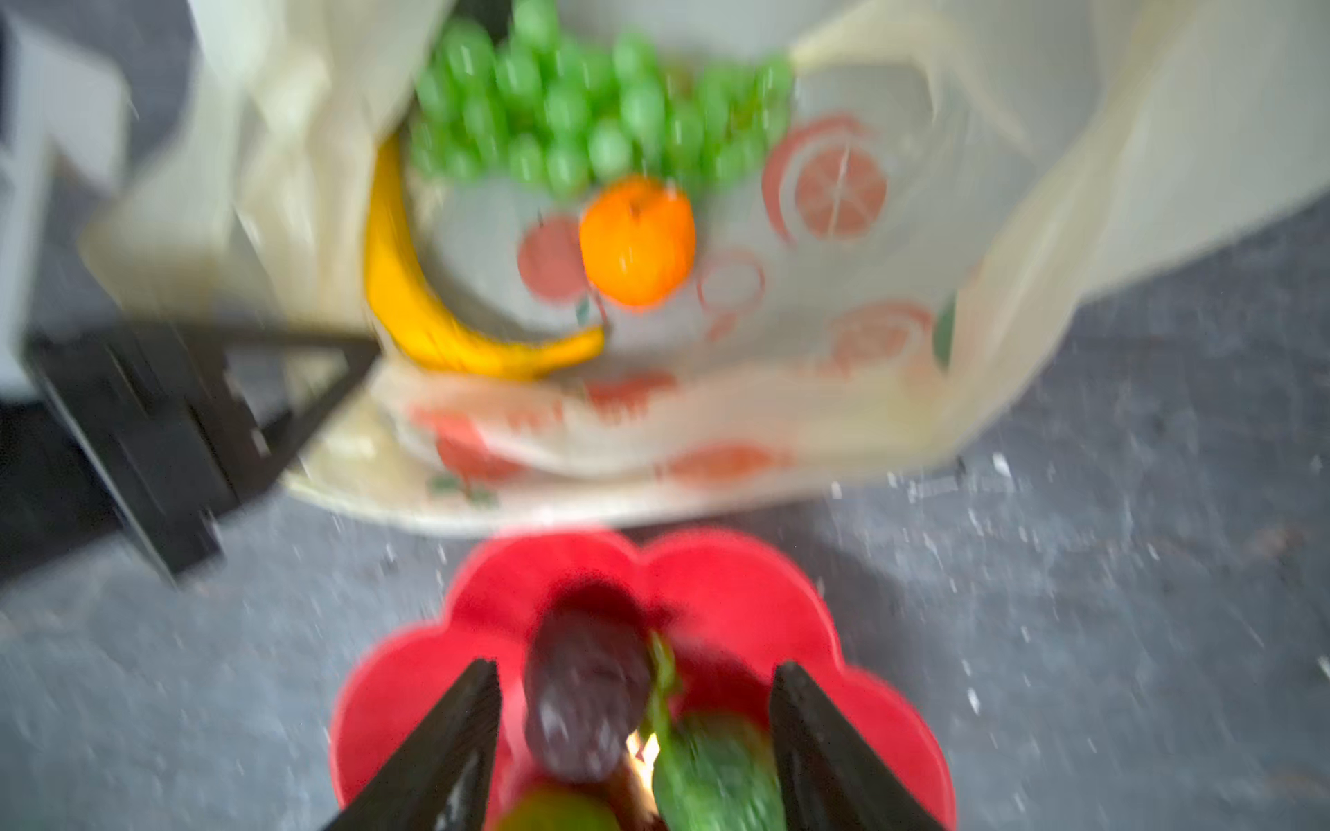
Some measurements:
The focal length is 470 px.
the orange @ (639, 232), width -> 53mm
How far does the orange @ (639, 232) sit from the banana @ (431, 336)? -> 105mm
